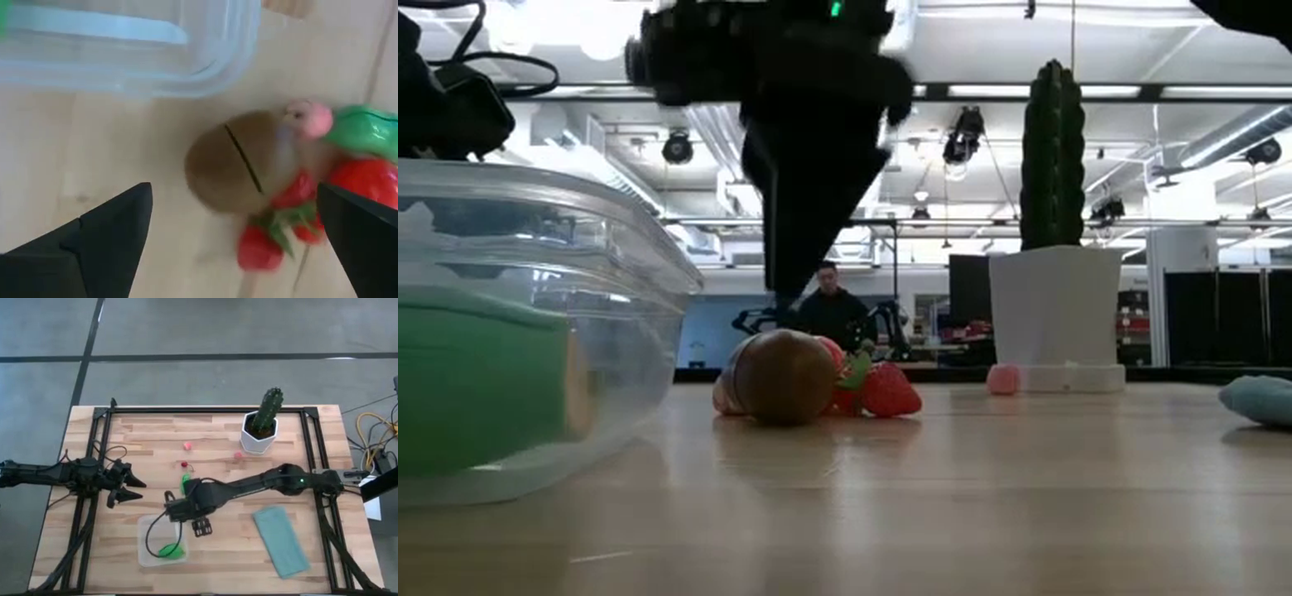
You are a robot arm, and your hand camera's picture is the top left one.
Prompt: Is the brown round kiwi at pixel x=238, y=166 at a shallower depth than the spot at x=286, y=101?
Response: Yes

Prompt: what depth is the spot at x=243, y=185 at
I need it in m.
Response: 0.140 meters

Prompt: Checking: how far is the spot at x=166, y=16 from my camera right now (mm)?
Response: 160 millimeters

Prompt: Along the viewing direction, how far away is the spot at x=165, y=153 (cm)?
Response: 17.5 centimeters

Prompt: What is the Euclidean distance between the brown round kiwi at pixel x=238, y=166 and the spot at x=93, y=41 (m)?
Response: 0.109 meters

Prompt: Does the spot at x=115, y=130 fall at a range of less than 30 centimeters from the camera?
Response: Yes

